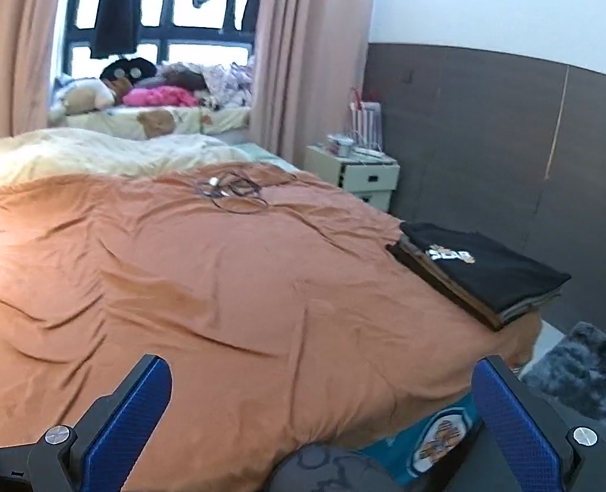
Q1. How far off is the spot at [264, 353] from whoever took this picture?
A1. Roughly 520 millimeters from the viewpoint.

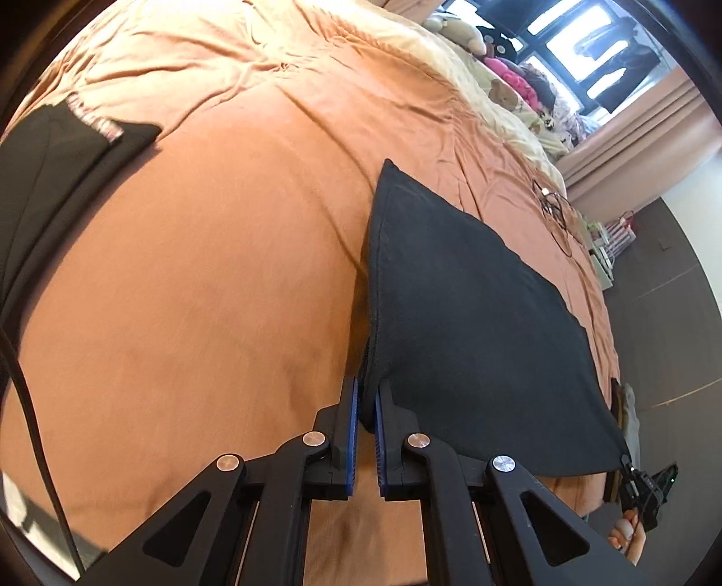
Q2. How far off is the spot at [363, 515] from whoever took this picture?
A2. Roughly 164 millimeters from the viewpoint.

